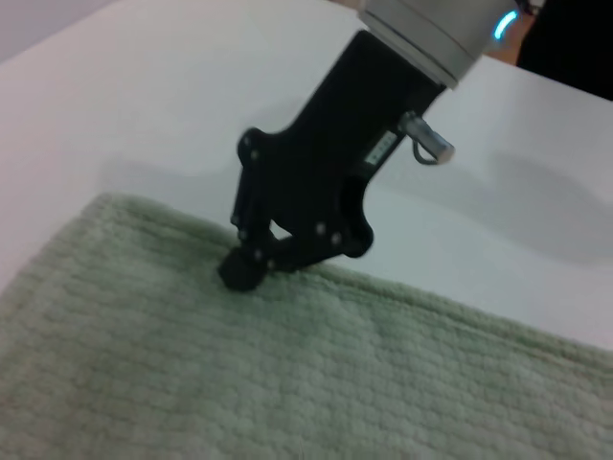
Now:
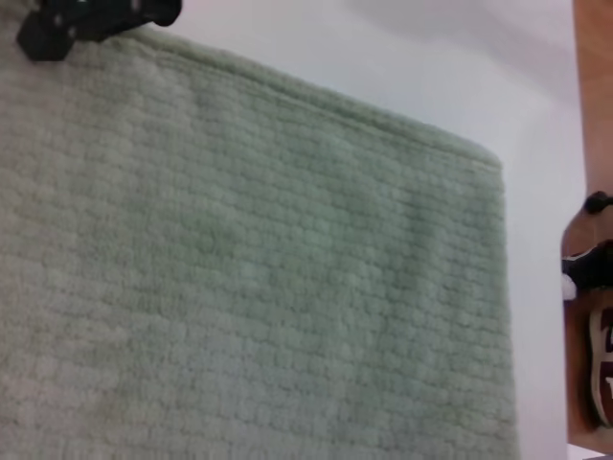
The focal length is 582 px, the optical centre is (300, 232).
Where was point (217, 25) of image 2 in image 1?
[388, 260]
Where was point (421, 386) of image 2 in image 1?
out of view
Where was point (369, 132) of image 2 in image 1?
[558, 363]
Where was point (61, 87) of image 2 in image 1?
[258, 321]
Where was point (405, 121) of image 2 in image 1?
[595, 350]
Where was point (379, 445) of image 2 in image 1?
out of view
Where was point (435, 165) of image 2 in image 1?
out of view
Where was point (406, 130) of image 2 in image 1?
[598, 361]
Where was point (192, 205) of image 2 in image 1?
[385, 442]
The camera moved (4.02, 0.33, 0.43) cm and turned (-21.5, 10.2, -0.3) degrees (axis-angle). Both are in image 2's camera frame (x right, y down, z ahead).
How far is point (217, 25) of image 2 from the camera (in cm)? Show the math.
Same point in image 1: (388, 260)
Lens distortion: small
Without the rotation = (388, 260) rotated by (21.5, -10.2, 0.3) degrees = (285, 35)
Disparity in x = 285 - 217 = 68 px
Pixels from centre = 285 - 300 = -15 px
Depth = (focal length · move right - pixels from centre · move ahead) / disparity = (582 · 4.02 - (-15) · 0.43) / 68 = (2339.64 - (-6.45)) / 68 = 2346.09 / 68 = 34.5 cm
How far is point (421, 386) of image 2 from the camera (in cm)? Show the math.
Same point in image 1: out of view, so can't triangulate
Depth by eye ≈ 28.4 cm
